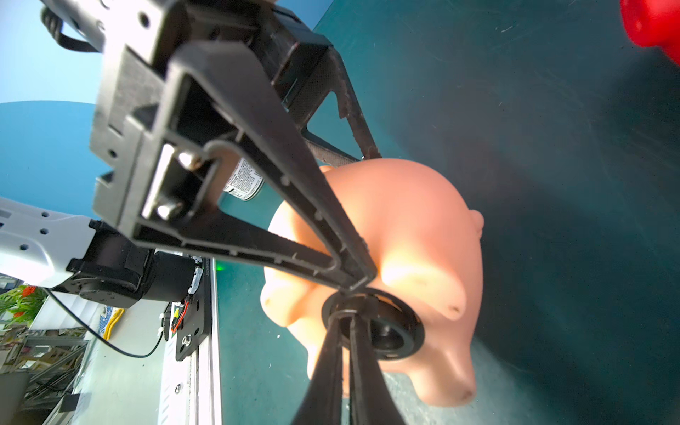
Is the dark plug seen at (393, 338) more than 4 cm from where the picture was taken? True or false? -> True.
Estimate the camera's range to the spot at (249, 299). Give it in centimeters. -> Roughly 29 cm.
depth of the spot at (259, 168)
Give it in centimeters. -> Roughly 7 cm.
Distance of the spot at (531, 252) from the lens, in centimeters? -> Roughly 14 cm.
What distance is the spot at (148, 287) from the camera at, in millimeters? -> Roughly 324 mm.
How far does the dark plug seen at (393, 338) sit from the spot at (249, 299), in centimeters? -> Roughly 24 cm.
